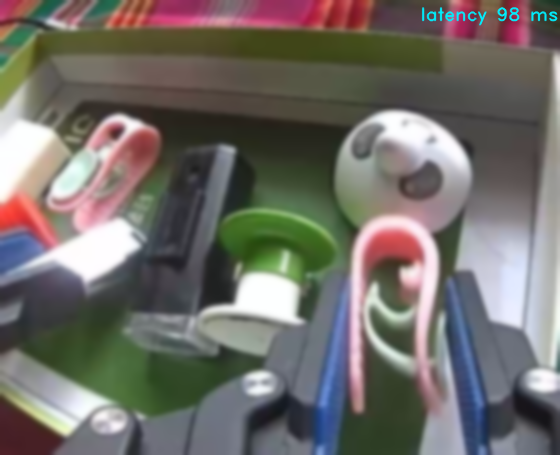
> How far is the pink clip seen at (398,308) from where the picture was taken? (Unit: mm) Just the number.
128
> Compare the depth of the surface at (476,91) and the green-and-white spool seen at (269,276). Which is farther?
surface at (476,91)
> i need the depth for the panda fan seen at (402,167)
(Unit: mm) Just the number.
139
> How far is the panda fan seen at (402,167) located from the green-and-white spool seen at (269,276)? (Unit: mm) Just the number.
49
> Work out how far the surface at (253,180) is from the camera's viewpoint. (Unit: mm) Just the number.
169
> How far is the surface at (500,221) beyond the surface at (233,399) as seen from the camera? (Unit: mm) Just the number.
62
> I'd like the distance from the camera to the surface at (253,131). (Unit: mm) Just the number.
191
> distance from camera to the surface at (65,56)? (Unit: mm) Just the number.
228
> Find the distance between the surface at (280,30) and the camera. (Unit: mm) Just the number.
168
